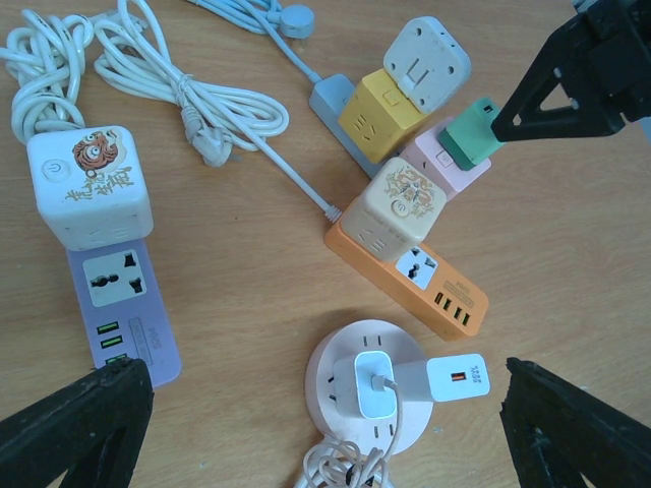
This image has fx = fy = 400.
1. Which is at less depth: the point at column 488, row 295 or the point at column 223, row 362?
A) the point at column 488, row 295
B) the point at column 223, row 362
B
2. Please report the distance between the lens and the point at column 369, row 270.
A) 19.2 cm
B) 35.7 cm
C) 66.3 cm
B
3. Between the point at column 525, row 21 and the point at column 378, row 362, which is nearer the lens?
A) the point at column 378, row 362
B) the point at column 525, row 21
A
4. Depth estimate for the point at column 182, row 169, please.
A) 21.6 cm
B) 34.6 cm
B
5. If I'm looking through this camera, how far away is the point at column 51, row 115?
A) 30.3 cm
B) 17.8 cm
A
